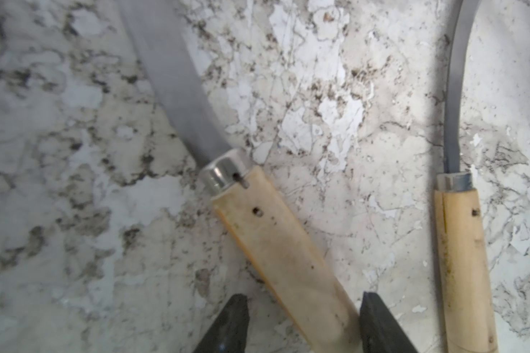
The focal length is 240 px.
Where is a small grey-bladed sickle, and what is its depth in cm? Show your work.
Position in the image: (148, 15)
Edges: (141, 61), (185, 45)
Apparent span = √((185 − 141)² + (61 − 45)²) = 47 px
True span ≈ 1.5 cm
Depth = focal length × true span ÷ apparent span = 240 × 1.5 ÷ 47 = 7.7 cm
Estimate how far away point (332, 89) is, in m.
0.11
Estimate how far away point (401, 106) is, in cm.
12.4
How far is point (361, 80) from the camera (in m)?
0.12
